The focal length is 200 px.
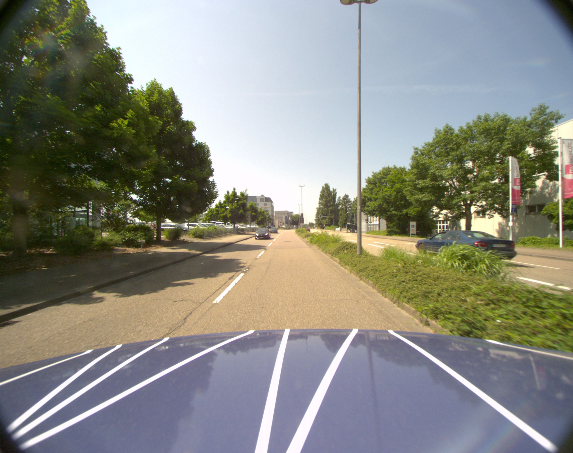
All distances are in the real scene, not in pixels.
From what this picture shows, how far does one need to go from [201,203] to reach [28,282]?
926cm

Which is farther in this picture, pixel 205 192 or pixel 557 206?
pixel 557 206

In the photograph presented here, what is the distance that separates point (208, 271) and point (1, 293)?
4912 millimetres

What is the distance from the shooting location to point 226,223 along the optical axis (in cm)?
3497

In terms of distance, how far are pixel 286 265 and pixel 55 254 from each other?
1009 cm

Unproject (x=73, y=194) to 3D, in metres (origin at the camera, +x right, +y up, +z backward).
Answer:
(-7.85, 1.26, -7.38)

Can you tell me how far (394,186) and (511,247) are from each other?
1102 inches

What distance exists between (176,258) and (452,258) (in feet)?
36.5

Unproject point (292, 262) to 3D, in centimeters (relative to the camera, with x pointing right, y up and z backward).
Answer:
(22, -157, -955)

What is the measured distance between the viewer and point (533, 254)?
672cm

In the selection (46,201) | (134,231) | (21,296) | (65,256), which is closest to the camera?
(21,296)

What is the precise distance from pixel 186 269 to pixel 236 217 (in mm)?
25887

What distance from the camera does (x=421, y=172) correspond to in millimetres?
23037

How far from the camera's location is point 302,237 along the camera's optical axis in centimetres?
2677

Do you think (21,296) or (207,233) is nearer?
(21,296)

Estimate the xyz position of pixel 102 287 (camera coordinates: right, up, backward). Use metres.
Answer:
(-5.18, -1.63, -5.64)

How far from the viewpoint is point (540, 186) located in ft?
76.9

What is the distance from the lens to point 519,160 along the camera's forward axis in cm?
1749

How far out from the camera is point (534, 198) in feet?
79.0

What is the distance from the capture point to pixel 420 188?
2379cm

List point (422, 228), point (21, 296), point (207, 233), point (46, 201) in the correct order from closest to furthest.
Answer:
point (21, 296)
point (46, 201)
point (207, 233)
point (422, 228)

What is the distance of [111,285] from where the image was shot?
5.82 metres

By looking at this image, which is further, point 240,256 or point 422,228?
point 422,228
